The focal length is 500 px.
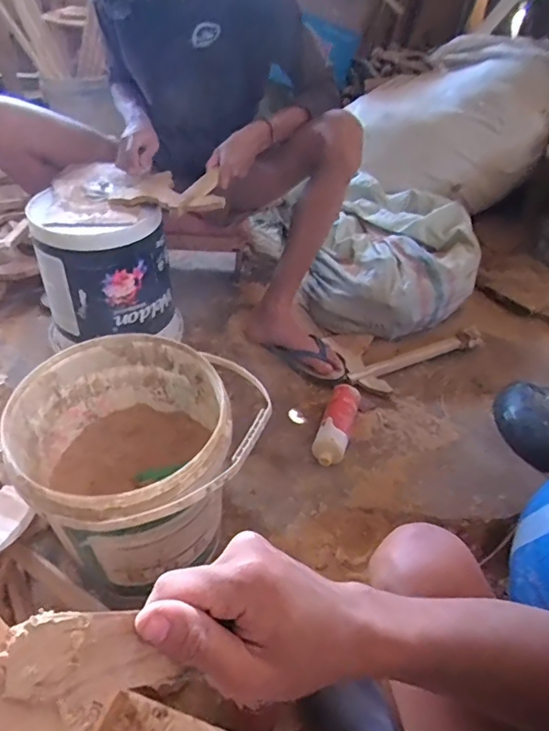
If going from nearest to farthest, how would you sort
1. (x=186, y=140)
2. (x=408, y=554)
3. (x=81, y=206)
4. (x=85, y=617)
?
(x=85, y=617) < (x=408, y=554) < (x=81, y=206) < (x=186, y=140)

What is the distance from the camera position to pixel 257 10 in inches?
40.27

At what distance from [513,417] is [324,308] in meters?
0.539

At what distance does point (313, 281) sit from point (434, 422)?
19.43 inches

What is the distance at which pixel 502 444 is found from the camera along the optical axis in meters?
1.073

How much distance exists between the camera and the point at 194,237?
134.7cm

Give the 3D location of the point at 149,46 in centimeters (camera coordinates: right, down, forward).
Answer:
(-26.3, -67.2, 106.2)

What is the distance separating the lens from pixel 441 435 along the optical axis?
42.92 inches

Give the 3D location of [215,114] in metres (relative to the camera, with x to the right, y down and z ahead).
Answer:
(-0.135, -0.579, 1.160)

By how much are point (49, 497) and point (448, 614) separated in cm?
46.3

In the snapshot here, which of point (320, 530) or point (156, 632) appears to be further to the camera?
point (320, 530)

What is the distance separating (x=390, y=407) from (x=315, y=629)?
2.998 feet

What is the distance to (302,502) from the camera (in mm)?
982

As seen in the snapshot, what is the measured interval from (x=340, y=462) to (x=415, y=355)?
37.5 cm

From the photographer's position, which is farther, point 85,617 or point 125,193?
point 125,193

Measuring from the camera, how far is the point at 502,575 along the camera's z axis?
3.030 ft

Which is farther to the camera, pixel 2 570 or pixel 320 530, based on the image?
pixel 320 530

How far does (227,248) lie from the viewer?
1.344 m

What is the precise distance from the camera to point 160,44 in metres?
1.063

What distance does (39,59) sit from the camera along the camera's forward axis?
1.832m

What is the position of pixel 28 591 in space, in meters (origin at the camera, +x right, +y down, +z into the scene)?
(-0.389, 0.357, 0.795)

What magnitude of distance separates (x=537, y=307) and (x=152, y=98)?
3.896ft

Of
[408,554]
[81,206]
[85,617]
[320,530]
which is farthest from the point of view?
[81,206]
